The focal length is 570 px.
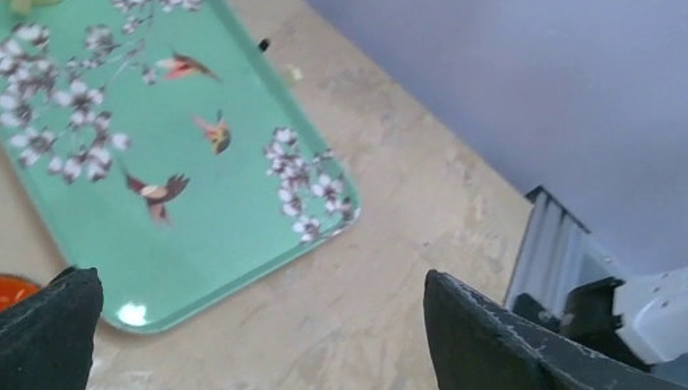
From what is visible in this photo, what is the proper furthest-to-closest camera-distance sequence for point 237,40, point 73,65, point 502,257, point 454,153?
1. point 454,153
2. point 502,257
3. point 237,40
4. point 73,65

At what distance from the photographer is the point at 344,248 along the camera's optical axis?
23.31 inches

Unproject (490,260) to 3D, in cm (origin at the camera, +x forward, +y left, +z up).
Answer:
(71.1, -17.7, -7.9)

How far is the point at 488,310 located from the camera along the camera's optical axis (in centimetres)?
11.4

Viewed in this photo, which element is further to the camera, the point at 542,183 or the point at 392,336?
the point at 542,183

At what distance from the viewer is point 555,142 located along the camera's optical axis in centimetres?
78.4

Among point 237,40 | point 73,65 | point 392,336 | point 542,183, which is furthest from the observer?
point 542,183

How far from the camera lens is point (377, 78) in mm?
770

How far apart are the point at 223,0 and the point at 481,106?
374 millimetres

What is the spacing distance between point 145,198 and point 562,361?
45.1cm

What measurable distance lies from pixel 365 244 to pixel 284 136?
0.480 feet

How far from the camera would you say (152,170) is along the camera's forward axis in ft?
1.66

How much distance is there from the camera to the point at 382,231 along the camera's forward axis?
0.64 m

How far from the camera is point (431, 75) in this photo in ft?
2.61

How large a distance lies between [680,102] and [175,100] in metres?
0.57

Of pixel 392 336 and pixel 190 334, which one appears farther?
pixel 392 336

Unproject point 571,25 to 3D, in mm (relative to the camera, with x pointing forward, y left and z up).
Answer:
(685, -264, 199)

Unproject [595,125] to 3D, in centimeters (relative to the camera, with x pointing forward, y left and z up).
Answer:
(74.9, -31.7, 8.8)

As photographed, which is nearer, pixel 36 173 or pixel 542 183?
pixel 36 173

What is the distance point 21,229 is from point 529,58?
1.987 feet

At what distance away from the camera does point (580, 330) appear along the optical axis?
0.55 meters

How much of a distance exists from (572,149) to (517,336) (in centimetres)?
73.6

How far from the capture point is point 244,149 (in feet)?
1.90
